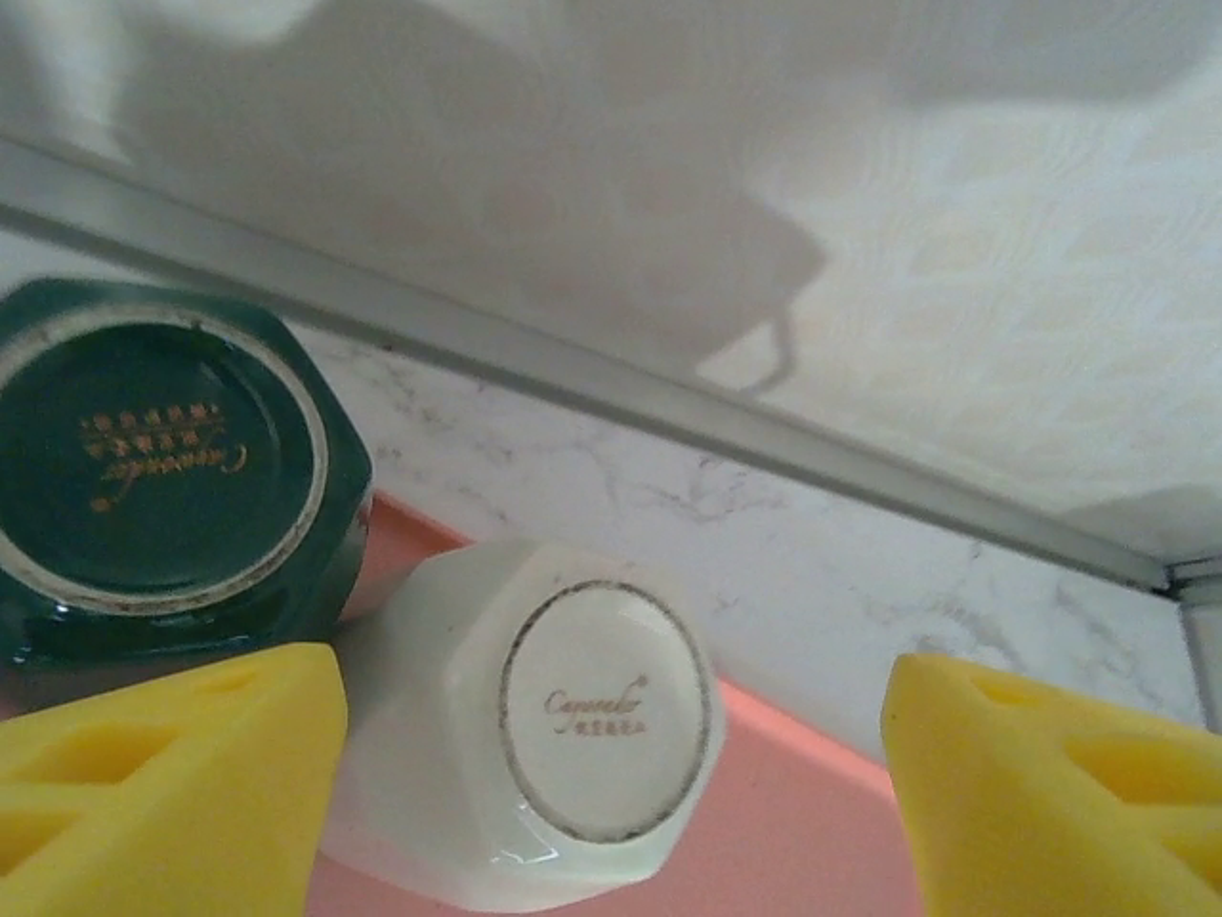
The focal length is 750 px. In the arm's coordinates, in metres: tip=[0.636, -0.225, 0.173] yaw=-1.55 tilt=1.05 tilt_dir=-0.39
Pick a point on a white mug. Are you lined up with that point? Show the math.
White mug: at (537, 736)
Going straight down, the gripper lands at: (488, 705)
Offset right in the image: about 0.010 m
Offset up in the image: about -0.005 m
Image right, in the arm's axes = (cos(yaw), sin(yaw)) = (cos(-1.55), sin(-1.55)) = (0.021, -1.000)
Image up, in the arm's axes = (-sin(yaw), cos(yaw)) = (1.000, 0.021)
Move = offset right * image right + offset up * image up = 0.010 * (0.021, -1.000) + (-0.005) * (1.000, 0.021) = (-0.005, -0.010) m
Goal = tip + move = (0.636, -0.225) + (-0.005, -0.010) = (0.631, -0.235) m
Distance to move = sqrt((-0.005)^2 + (-0.010)^2) = 0.011 m
Lined up (within 0.02 m)? 0.011 < 0.02, so yes
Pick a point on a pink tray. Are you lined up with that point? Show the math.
Pink tray: at (795, 835)
Going straight down, the gripper lands at: (488, 705)
Offset right in the image: about 0.186 m
Offset up in the image: about -0.033 m
Image right, in the arm's axes = (cos(yaw), sin(yaw)) = (cos(-1.55), sin(-1.55)) = (0.021, -1.000)
Image up, in the arm's axes = (-sin(yaw), cos(yaw)) = (1.000, 0.021)
Move = offset right * image right + offset up * image up = 0.186 * (0.021, -1.000) + (-0.033) * (1.000, 0.021) = (-0.029, -0.187) m
Goal = tip + move = (0.636, -0.225) + (-0.029, -0.187) = (0.607, -0.412) m
Distance to move = sqrt((-0.029)^2 + (-0.187)^2) = 0.189 m
Lined up (within 0.02 m)? 0.189 >= 0.02, so no
